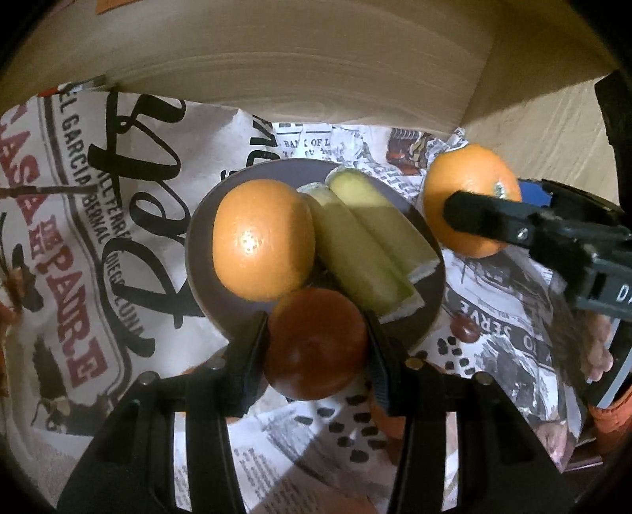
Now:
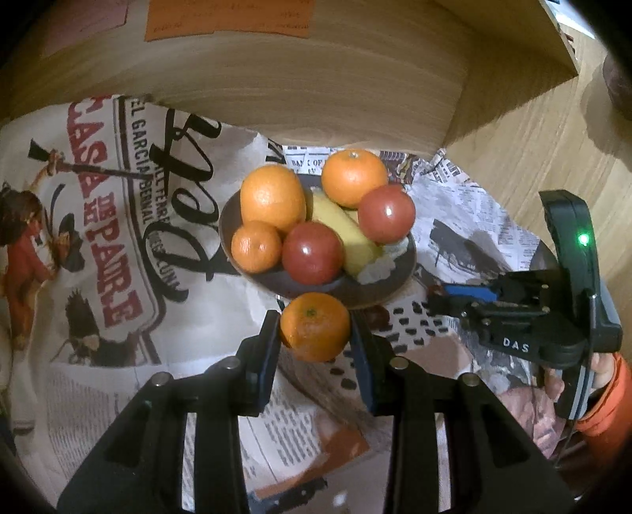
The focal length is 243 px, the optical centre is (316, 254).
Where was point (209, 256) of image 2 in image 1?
[177, 288]
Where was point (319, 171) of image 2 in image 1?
[319, 154]
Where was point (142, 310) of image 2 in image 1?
[106, 365]
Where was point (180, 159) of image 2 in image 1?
[132, 157]
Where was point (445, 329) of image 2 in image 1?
[472, 369]
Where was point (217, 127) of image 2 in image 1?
[180, 107]
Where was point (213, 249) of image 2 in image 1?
[180, 279]
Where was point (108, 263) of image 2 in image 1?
[67, 298]
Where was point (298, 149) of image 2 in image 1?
[293, 126]
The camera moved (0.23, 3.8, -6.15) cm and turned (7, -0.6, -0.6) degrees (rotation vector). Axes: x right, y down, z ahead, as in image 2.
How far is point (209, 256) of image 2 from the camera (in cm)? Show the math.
Match in image 1: (177, 288)
Lens distortion: too large to triangulate
Depth by eye ≈ 20.3 cm
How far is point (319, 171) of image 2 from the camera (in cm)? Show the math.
Match in image 1: (319, 154)
Lens distortion: too large to triangulate
Depth by eye ≈ 35.3 cm
